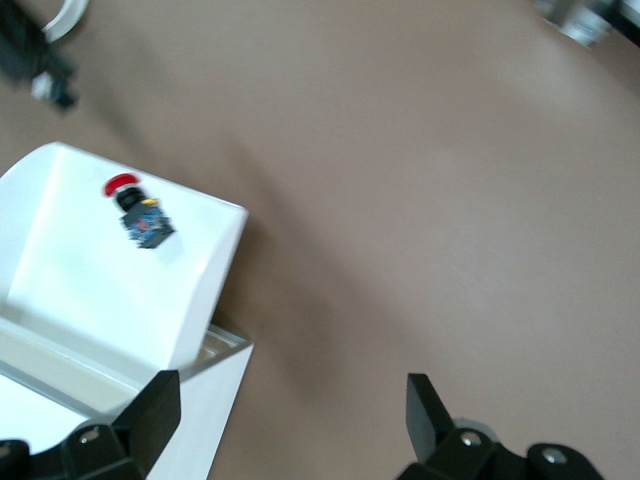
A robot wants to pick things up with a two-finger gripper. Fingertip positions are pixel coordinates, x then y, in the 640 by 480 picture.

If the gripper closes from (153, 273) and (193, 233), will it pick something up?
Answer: No

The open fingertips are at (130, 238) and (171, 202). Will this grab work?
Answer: Yes

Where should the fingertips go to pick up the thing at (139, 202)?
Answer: [[117, 225], [180, 202]]

